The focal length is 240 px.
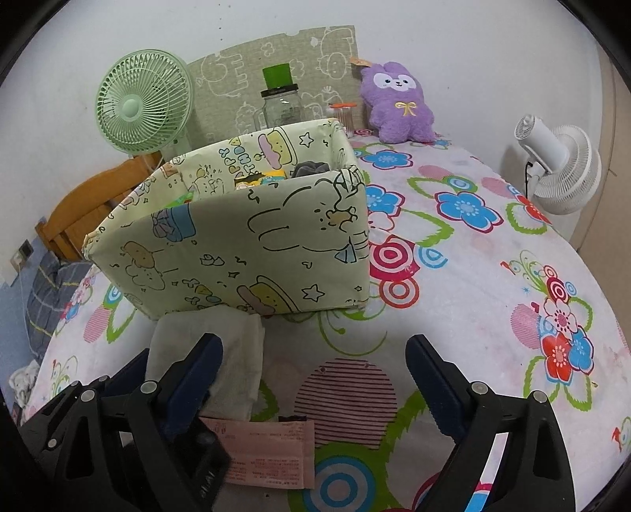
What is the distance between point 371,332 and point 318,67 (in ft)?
1.845

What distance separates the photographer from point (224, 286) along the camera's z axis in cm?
14.3

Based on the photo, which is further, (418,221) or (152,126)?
(152,126)

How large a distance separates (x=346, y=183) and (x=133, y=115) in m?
0.426

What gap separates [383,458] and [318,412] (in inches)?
1.77

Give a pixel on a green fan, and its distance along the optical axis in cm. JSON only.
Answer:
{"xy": [142, 102], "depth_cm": 25.3}

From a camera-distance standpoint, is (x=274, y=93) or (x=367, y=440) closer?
(x=367, y=440)

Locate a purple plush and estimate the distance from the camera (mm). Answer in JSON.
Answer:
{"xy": [398, 106], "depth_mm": 362}

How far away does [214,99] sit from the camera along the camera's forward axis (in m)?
0.447

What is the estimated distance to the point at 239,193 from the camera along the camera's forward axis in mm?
99

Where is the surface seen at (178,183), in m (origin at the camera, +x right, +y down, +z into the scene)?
(-0.151, -0.096, 0.228)

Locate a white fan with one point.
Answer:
(560,165)

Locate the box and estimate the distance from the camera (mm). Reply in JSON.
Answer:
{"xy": [237, 252], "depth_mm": 123}

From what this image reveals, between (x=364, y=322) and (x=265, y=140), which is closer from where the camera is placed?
(x=364, y=322)

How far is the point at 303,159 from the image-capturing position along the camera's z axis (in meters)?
0.221

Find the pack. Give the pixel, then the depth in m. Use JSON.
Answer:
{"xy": [237, 346], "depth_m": 0.132}

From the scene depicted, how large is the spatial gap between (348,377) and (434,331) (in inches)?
2.46

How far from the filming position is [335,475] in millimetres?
89

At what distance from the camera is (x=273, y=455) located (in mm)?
96

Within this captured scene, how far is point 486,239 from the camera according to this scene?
185mm

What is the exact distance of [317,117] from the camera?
49.6 cm

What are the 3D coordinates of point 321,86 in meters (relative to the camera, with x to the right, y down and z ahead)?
(0.019, -0.423, 0.442)

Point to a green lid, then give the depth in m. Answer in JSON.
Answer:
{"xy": [278, 76], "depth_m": 0.331}
